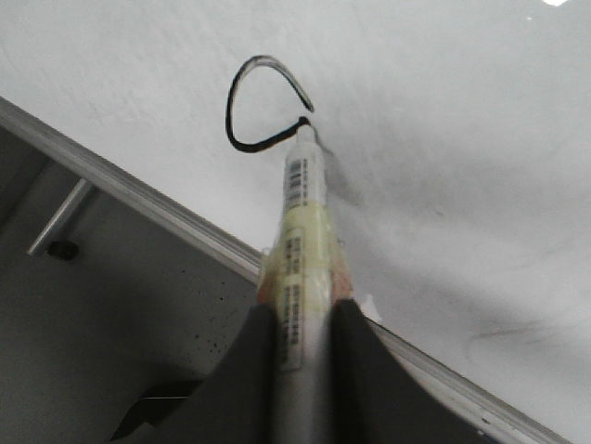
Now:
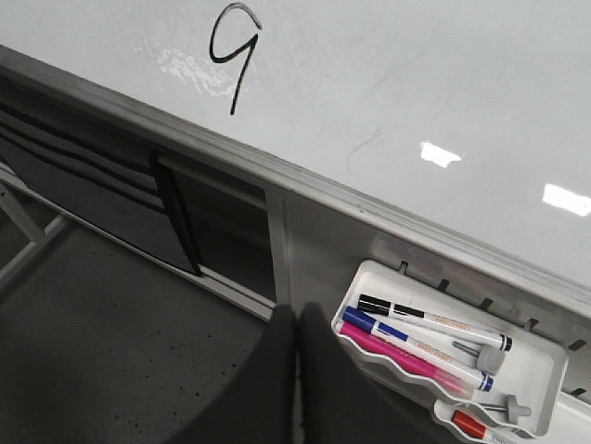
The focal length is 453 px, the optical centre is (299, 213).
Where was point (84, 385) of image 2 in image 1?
[166, 306]
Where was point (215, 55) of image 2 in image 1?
[236, 137]
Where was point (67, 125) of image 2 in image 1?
hidden
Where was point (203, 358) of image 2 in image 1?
hidden
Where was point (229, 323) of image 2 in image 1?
hidden
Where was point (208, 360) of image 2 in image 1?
hidden
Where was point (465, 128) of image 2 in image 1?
out of view
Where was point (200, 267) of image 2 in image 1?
hidden
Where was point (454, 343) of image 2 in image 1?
out of view
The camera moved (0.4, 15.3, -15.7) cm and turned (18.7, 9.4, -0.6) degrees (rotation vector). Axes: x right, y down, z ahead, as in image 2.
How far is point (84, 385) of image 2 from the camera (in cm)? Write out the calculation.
Same point in image 1: (166, 306)
Lens distortion: small
Without the rotation = (166, 306) rotated by (-18.7, -9.4, 0.6) degrees = (52, 490)
Parallax in y = 490 - 385 = 105 px
Pixels from centre = 490 - 213 = 277 px
Depth = (focal length * move down - pixels from centre * move ahead) / parallax = (453 * 15.3 - 277 * (-15.7)) / 105 = (6930.9 - (-4348.9)) / 105 = 11279.8 / 105 = 107.4 cm
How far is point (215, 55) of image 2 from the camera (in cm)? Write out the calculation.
Same point in image 1: (236, 137)
Lens distortion: small
Without the rotation = (236, 137) rotated by (-18.7, -9.4, 0.6) degrees = (157, 285)
Parallax in y = 285 - 55 = 230 px
Pixels from centre = 285 - 213 = 72 px
Depth = (focal length * move down - pixels from centre * move ahead) / parallax = (453 * 15.3 - 72 * (-15.7)) / 230 = (6930.9 - (-1130.4)) / 230 = 8061.3 / 230 = 35.0 cm
